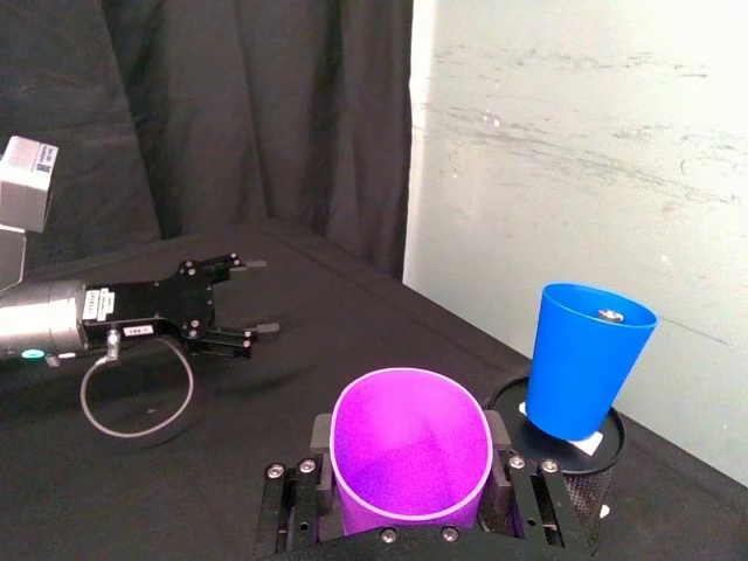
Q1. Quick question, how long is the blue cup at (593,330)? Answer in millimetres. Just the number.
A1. 94

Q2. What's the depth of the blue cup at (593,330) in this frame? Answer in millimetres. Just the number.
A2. 241

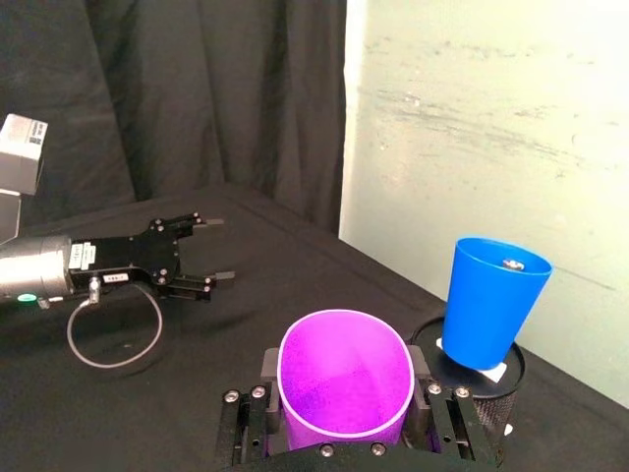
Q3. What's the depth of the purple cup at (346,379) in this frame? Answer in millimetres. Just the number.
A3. 171

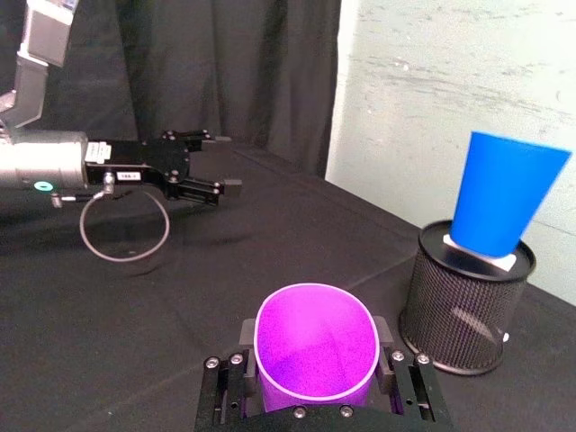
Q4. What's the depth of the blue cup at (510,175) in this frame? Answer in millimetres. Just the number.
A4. 229

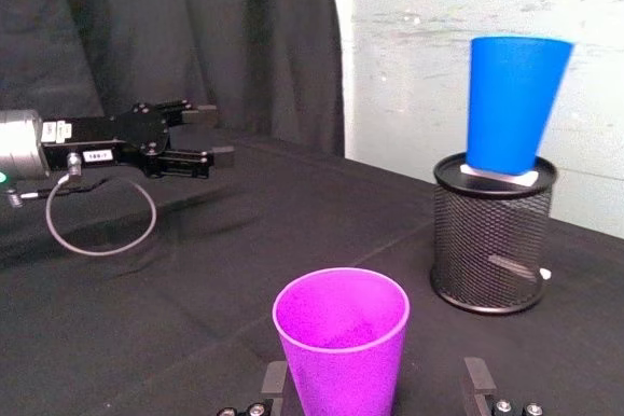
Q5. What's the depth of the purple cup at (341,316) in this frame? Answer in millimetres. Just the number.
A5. 232

